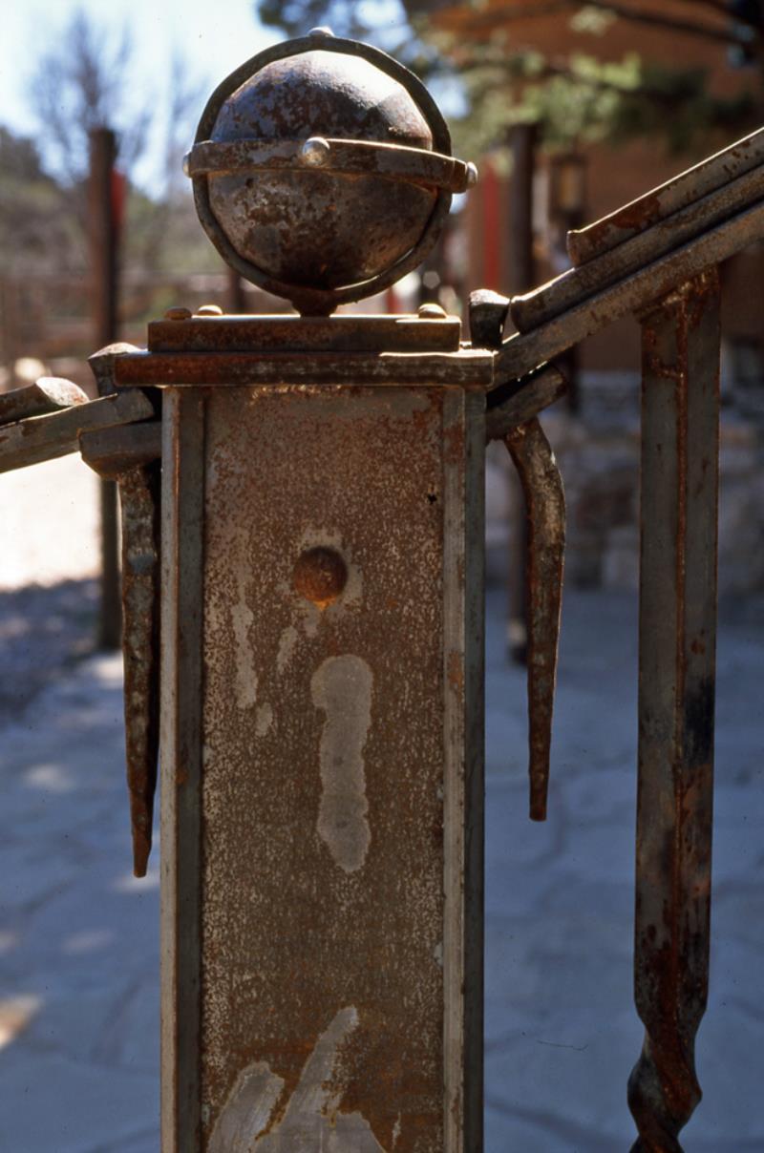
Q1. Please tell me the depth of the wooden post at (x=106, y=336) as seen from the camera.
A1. Around 404.2 cm

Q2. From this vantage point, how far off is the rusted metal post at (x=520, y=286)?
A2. Around 385.9 cm

